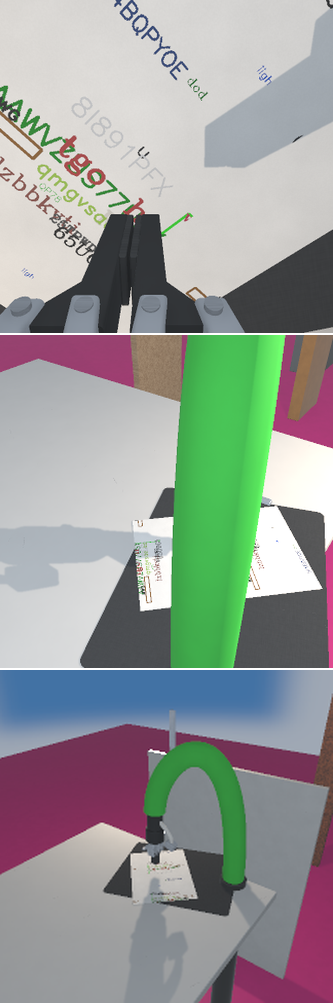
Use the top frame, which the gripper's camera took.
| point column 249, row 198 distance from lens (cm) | 14.8 |
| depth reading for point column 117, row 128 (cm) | 13.2 |
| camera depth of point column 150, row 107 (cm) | 12.8 |
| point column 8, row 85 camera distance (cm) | 12.3 |
